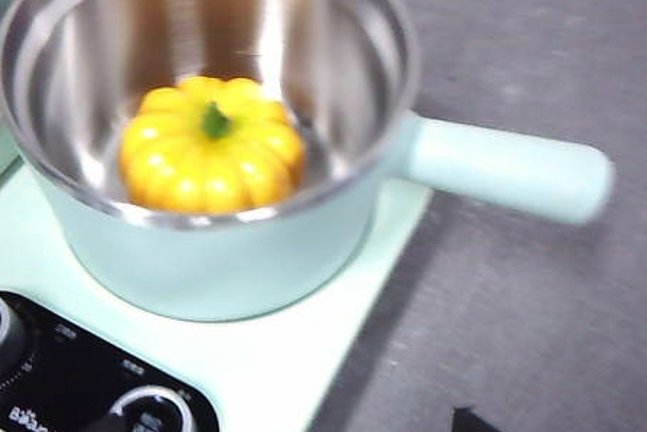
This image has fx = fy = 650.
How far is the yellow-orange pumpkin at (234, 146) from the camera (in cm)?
27.7
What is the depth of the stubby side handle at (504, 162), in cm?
25.8
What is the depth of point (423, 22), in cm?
46.6
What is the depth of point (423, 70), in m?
0.444
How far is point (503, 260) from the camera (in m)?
0.375
